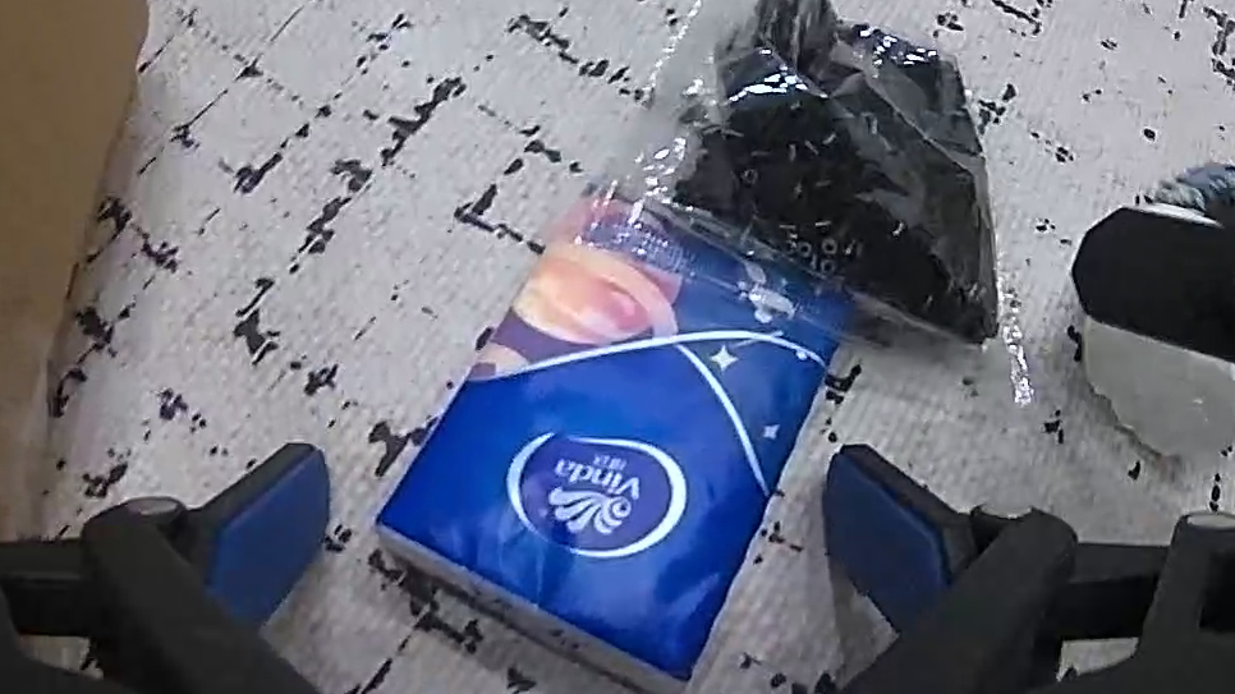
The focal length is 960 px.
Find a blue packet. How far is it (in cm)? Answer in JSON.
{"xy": [607, 455], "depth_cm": 13.3}
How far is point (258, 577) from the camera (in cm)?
11.1
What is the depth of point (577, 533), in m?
0.127
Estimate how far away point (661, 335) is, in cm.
14.3
